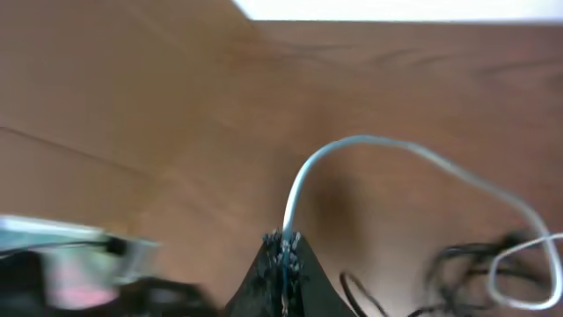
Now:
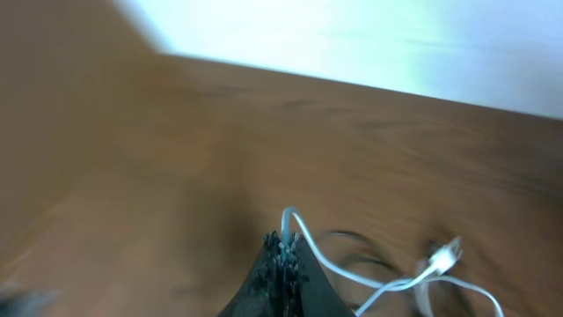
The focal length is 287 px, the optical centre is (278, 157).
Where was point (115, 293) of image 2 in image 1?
[219, 246]
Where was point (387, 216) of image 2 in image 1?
[527, 188]
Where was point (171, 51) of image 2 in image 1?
[264, 16]
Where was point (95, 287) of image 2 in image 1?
[203, 239]
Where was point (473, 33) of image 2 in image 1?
out of view
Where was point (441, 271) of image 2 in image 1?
out of view
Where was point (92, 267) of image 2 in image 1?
[201, 221]
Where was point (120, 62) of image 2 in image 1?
[219, 33]
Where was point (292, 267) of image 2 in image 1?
on the gripper
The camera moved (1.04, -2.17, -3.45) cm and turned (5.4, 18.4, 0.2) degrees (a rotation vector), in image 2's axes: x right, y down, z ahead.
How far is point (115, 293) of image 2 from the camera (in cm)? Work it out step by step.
In image 1: (219, 246)
Lens distortion: small
Corrected for the turn = (219, 246) rotated by (-5.4, -18.4, -0.2) degrees = (108, 292)
Disparity in x = 108 - 115 = -7 px, too small to triangulate
Depth by eye ≈ 61.2 cm
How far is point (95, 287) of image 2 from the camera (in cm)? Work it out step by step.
In image 1: (203, 239)
Lens distortion: small
Corrected for the turn = (203, 239) rotated by (-5.4, -18.4, -0.2) degrees = (86, 286)
Disparity in x = 86 - 95 = -9 px, too small to triangulate
Depth by eye ≈ 63.5 cm
